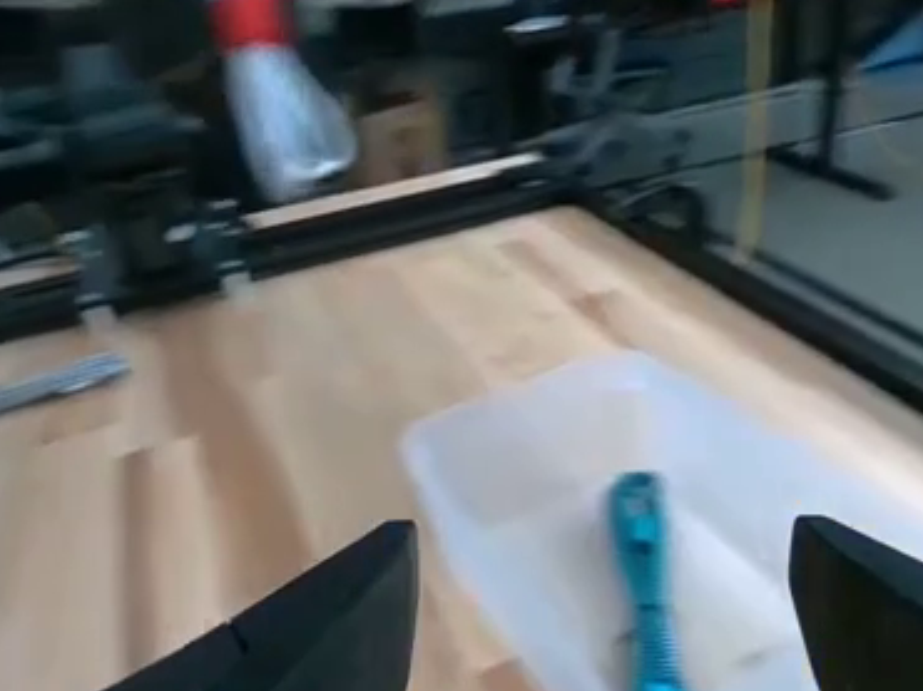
the box at (471, 461) left-right relation to gripper ... left
fingertip plane to the box at (471, 461) ... 24.6 centimetres
